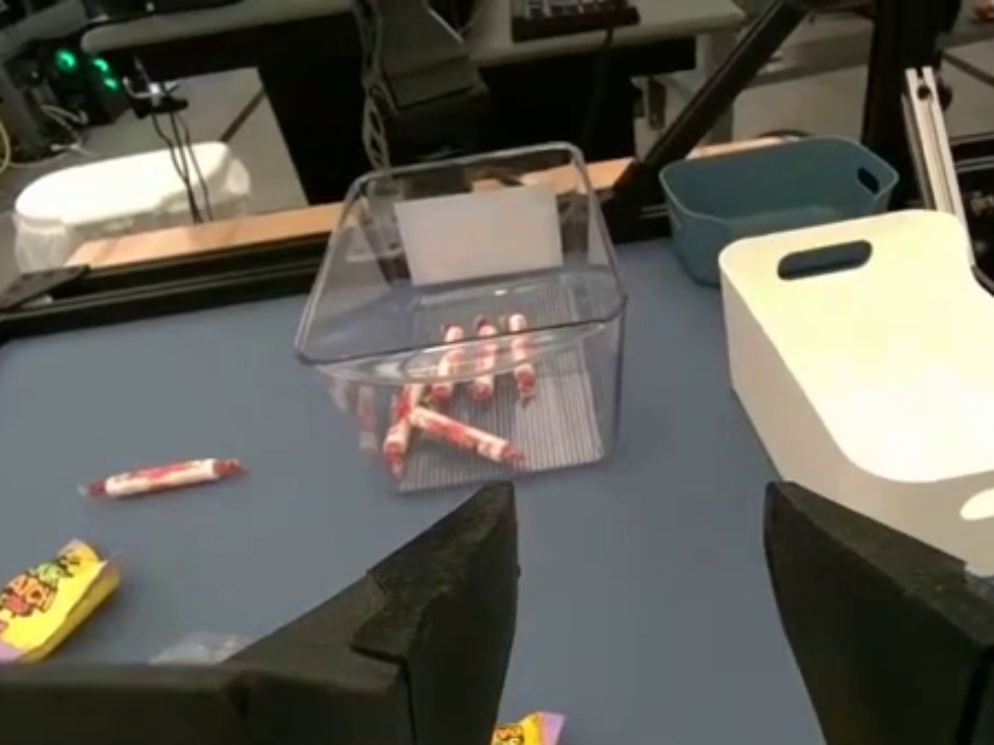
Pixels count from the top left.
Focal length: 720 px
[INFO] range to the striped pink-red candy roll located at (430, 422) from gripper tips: 10.0 in
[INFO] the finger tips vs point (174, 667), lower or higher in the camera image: higher
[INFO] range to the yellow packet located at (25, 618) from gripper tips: 14.0 in
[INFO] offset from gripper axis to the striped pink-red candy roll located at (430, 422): 3.2 in left / 2.8 in down
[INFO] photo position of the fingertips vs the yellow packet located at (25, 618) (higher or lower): higher
